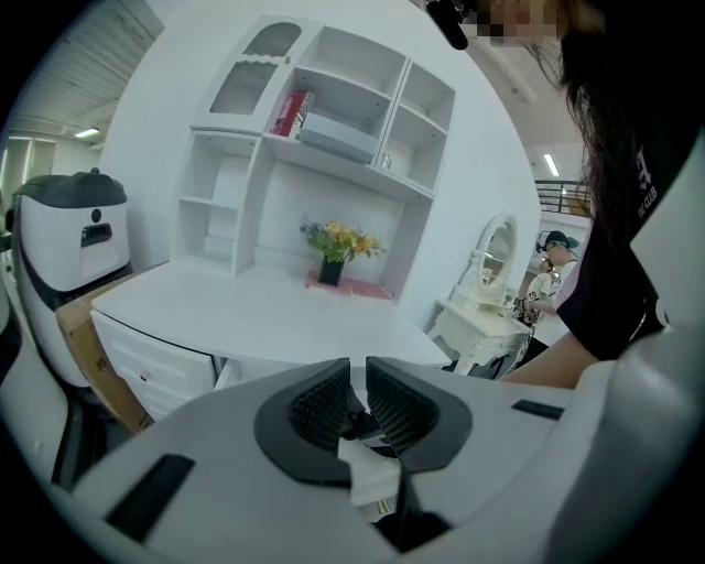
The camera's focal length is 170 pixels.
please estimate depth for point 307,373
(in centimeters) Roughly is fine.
8 cm.
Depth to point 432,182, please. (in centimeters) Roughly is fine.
63 cm.
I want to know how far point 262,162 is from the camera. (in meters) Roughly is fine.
0.50 m.
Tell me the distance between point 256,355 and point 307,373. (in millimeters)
267 mm.
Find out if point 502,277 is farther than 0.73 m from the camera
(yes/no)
Yes.
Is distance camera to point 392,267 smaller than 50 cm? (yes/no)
No.
